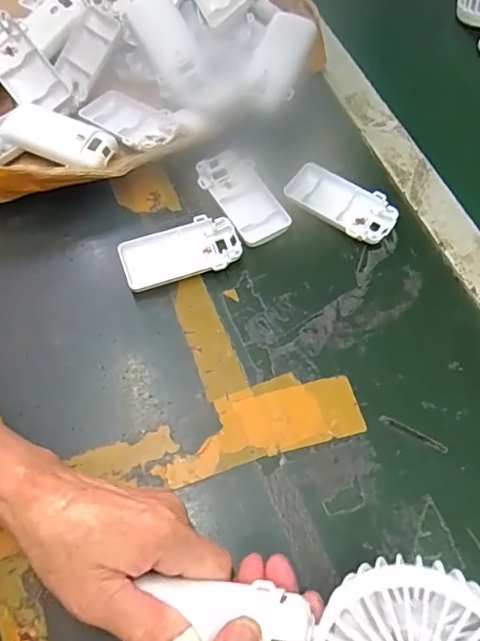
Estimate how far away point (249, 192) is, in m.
0.445
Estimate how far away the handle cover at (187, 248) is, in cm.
43.0
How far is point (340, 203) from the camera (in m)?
0.450
